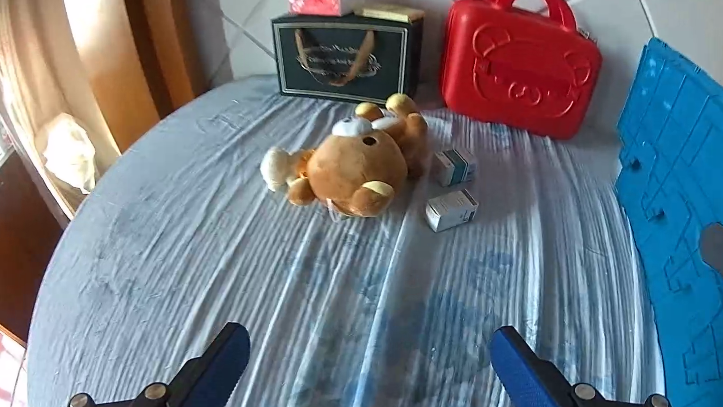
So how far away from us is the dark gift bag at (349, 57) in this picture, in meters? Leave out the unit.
0.475
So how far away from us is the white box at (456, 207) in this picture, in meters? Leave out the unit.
0.348
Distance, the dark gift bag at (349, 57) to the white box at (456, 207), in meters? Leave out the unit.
0.336
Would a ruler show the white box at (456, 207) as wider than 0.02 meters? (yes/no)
yes
